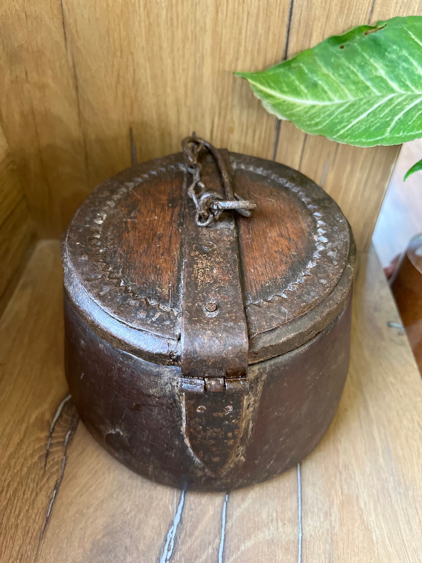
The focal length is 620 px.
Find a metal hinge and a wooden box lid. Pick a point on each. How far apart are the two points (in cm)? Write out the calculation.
Metal hinge: pixel (213, 385), depth ≈ 37.8 cm
Wooden box lid: pixel (152, 257), depth ≈ 42.6 cm
Difference across the image ≈ 9.0 cm
Depth difference = 42.6 - 37.8 = 4.8 cm
Straight-line distance = √(difference across the image² + depth difference²) = √(9.0² + 4.8²) = 10.2 cm
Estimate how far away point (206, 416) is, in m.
0.40
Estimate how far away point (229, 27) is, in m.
0.49
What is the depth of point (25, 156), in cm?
57.5
